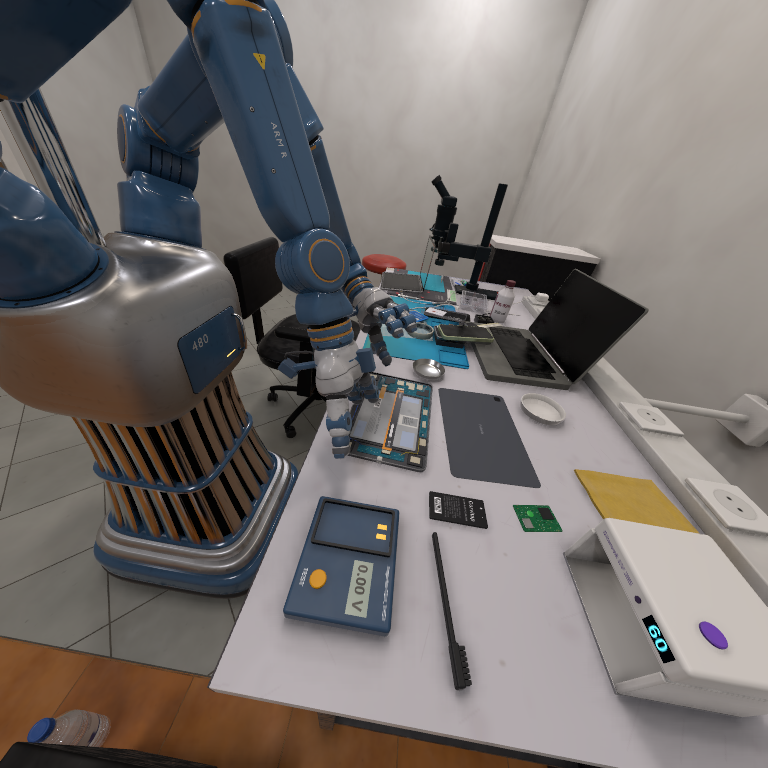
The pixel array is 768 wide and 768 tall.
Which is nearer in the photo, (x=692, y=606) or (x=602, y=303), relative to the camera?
(x=692, y=606)

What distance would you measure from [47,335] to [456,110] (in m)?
3.046

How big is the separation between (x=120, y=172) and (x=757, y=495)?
12.836 feet

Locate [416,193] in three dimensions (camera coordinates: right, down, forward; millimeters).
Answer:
(304, -1780, 2641)

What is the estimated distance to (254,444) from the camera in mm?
928

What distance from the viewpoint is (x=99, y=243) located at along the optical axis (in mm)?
508

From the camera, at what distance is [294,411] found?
57.15 inches

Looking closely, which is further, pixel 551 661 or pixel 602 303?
pixel 602 303

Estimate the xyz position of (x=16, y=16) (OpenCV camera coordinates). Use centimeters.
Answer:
(-30.6, -30.6, 23.5)

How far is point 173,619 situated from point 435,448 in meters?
0.991

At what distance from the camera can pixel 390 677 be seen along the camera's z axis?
266mm

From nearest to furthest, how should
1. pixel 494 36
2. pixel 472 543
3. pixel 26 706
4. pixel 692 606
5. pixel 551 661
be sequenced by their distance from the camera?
1. pixel 692 606
2. pixel 551 661
3. pixel 472 543
4. pixel 26 706
5. pixel 494 36

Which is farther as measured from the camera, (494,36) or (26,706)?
(494,36)

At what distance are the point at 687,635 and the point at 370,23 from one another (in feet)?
11.200

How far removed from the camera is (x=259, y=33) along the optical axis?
247 millimetres

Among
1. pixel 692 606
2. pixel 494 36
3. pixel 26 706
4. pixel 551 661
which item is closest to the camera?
pixel 692 606

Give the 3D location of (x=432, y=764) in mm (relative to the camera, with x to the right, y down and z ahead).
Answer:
(119, 931, 692)

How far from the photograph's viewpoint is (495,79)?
7.097 feet

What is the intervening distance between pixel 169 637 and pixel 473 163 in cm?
342.5

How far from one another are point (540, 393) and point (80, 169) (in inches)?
127.56

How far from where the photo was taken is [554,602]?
333mm

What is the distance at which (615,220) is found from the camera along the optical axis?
1285 mm

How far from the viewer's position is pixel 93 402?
488 mm
